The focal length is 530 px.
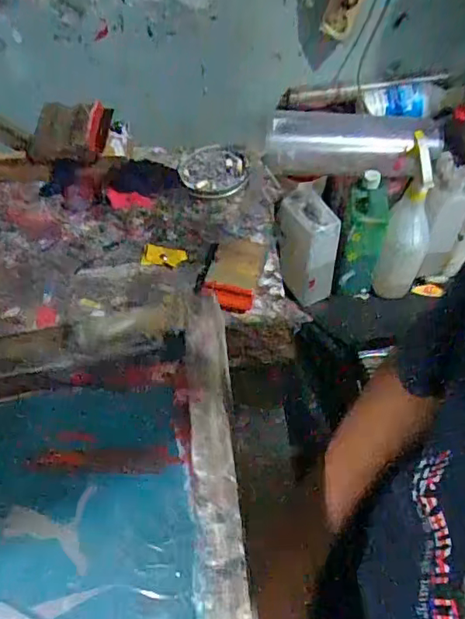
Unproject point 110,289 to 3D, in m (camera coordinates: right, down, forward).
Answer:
(-0.148, -0.024, 0.640)

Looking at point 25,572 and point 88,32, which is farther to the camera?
point 88,32

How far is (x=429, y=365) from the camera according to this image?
424 mm

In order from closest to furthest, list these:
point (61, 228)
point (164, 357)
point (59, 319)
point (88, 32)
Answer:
1. point (164, 357)
2. point (59, 319)
3. point (61, 228)
4. point (88, 32)

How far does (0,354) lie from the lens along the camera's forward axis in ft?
1.51

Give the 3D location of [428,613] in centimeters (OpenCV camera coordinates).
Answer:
(11.7, 18.2, 31.0)

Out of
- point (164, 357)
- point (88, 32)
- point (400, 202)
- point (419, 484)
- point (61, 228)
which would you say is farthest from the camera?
point (88, 32)

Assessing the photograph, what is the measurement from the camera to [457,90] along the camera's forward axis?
102.0 centimetres

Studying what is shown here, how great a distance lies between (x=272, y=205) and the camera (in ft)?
2.45

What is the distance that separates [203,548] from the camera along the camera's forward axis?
13.08 inches

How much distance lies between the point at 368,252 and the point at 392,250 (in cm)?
3.9

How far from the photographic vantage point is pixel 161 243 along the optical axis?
68.1cm

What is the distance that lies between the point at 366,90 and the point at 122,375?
2.839 ft

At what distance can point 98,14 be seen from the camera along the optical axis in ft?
3.00

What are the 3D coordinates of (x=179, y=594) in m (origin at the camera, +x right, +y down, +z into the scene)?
(-0.036, 0.193, 0.348)

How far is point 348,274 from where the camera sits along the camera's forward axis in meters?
0.93

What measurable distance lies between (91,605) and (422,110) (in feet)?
3.18

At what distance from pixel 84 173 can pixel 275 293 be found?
0.31 meters

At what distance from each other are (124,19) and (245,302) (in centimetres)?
64.4

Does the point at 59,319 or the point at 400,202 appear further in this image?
the point at 400,202

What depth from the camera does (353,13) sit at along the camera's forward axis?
0.95 m

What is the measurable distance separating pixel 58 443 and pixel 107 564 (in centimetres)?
10.9

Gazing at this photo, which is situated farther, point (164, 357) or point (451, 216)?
point (451, 216)
